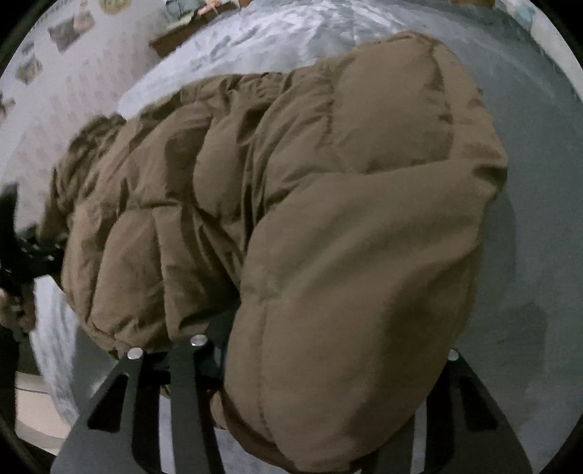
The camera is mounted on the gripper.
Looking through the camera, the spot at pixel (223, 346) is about 7.6 centimetres away.
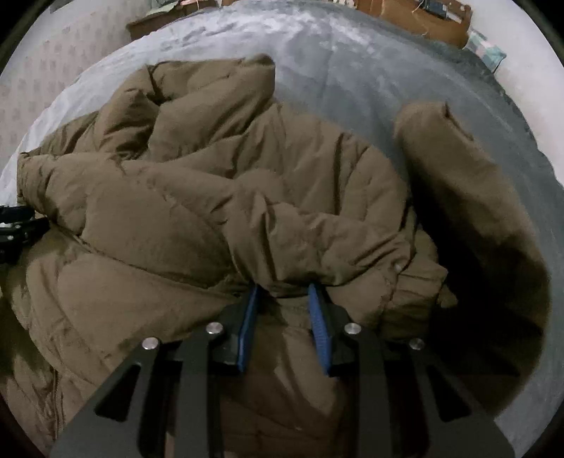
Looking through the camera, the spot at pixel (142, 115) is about 15.2 centimetres away.
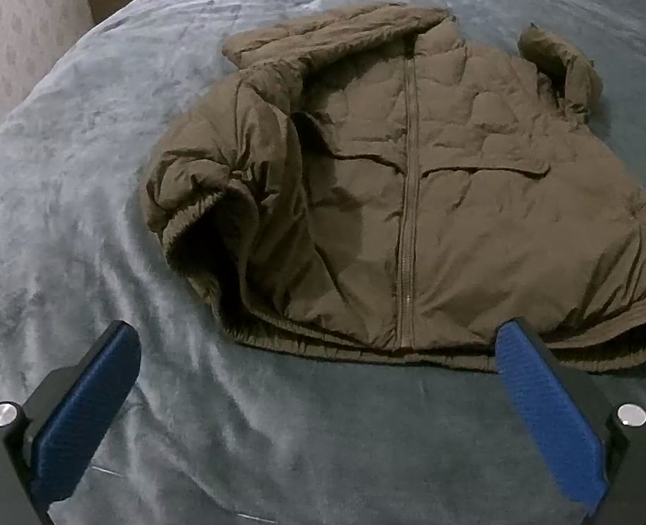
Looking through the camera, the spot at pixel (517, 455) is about 27.9 centimetres away.
